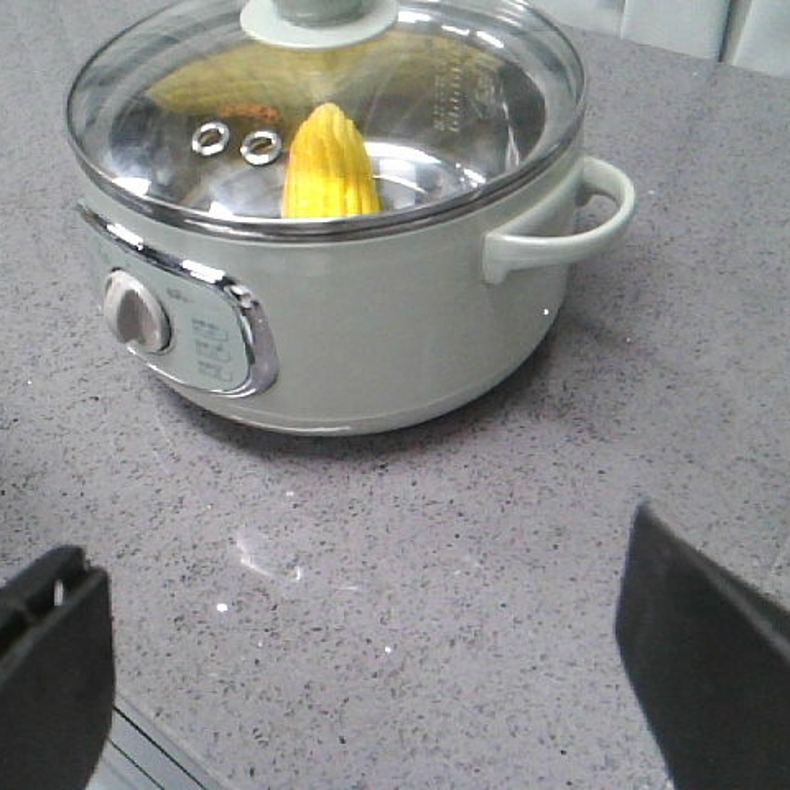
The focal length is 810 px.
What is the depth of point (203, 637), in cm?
34.0
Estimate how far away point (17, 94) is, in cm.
69.7
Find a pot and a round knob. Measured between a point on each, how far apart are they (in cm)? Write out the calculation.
Pot: pixel (351, 320), depth ≈ 32.8 cm
Round knob: pixel (135, 316), depth ≈ 35.4 cm
Difference across the image ≈ 9.4 cm
Depth difference = 35.4 - 32.8 = 2.6 cm
Straight-line distance = √(difference across the image² + depth difference²) = √(9.4² + 2.6²) = 9.8 cm
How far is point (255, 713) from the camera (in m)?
0.32
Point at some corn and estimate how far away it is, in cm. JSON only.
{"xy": [328, 181], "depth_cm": 40.4}
